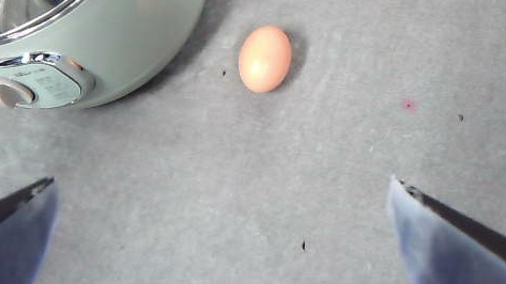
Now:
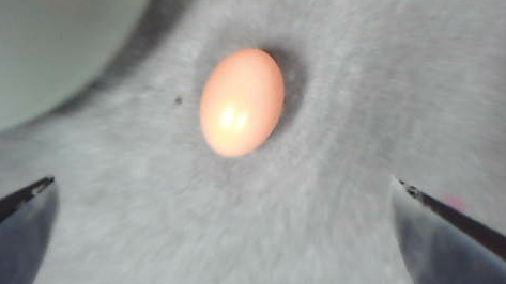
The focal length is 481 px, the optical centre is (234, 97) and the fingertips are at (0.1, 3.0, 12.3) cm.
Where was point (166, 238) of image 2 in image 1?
[225, 155]
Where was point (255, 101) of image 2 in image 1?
[272, 54]
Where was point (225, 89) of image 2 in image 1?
[252, 49]
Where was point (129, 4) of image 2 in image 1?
[192, 6]
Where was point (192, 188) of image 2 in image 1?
[238, 123]
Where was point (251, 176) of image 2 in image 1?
[277, 109]
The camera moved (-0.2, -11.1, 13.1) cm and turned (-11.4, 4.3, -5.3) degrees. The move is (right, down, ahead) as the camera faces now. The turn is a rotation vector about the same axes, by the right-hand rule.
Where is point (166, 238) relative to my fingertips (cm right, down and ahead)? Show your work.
In image 1: (225, 155)
Lens distortion: small
Without the rotation = (225, 155) rotated by (11.4, -4.3, 5.3) degrees = (188, 56)
Disparity in y = 56 - 238 = -182 px
Pixels from centre = 56 - 97 = -41 px
Depth = (focal length × move down - pixels from centre × move ahead) / disparity = (481 × (-11.1) - (-41) × 13.1) / (-182) = (-5339.1 - (-537.1)) / (-182) = -4802 / (-182) = 26.4 cm
Right of the camera = (x - centre x) × depth / focal length = (166 - 234) × 26.4 / 481 = -3.7 cm
Down from the camera = (y - centre y) × depth / focal length = (238 - 97) × 26.4 / 481 = 7.7 cm
From the fingertips = (right, down, depth) - fingertips = (-3.7, 7.7, 26.4) - (0.1, 3.0, 12.3) = (-3.8, 4.7, 14.1) cm
Between the fingers? no
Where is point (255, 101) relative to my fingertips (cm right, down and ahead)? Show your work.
In image 1: (272, 54)
Lens distortion: small
Without the rotation = (272, 54) rotated by (11.4, -4.3, 5.3) degrees = (245, -43)
Disparity in y = -43 - 101 = -144 px
Pixels from centre = -43 - 97 = -140 px
Depth = (focal length × move down - pixels from centre × move ahead) / disparity = (481 × (-11.1) - (-140) × 13.1) / (-144) = (-5339.1 - (-1834)) / (-144) = -3505.1 / (-144) = 24.3 cm
Right of the camera = (x - centre x) × depth / focal length = (255 - 234) × 24.3 / 481 = 1.1 cm
Down from the camera = (y - centre y) × depth / focal length = (101 - 97) × 24.3 / 481 = 0.2 cm
From the fingertips = (right, down, depth) - fingertips = (1.1, 0.2, 24.3) - (0.1, 3.0, 12.3) = (1.0, -2.8, 12.0) cm
Between the fingers? no
